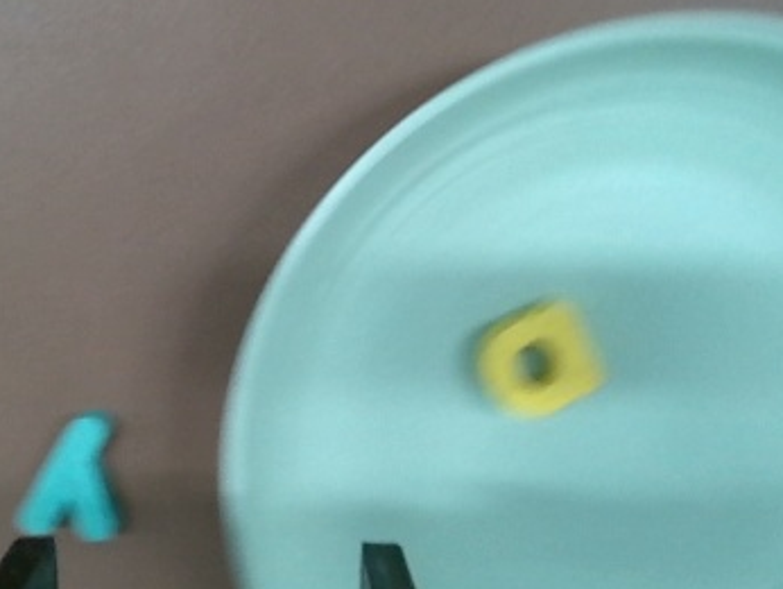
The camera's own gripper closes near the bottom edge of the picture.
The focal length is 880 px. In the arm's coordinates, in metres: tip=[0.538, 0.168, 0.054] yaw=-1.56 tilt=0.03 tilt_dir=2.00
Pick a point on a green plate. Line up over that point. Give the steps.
Green plate: pixel (718, 175)
Where the gripper would land: (224, 517)
Error right in the image ≈ 0.117 m
Error up in the image ≈ 0.075 m
Image right, in the arm's axes = (cos(yaw), sin(yaw)) = (cos(-1.56), sin(-1.56)) = (0.011, -1.000)
Image up, in the arm's axes = (-sin(yaw), cos(yaw)) = (1.000, 0.011)
Move = error right × image right + error up × image up = 0.117 × (0.011, -1.000) + 0.075 × (1.000, 0.011) = (0.076, -0.116) m
New position = tip + move = (0.538, 0.168) + (0.076, -0.116) = (0.614, 0.052) m
Distance to move = √(0.076² + (-0.116)²) = 0.139 m
Already lined up (within 0.02 m)? 0.139 ≥ 0.02, so no
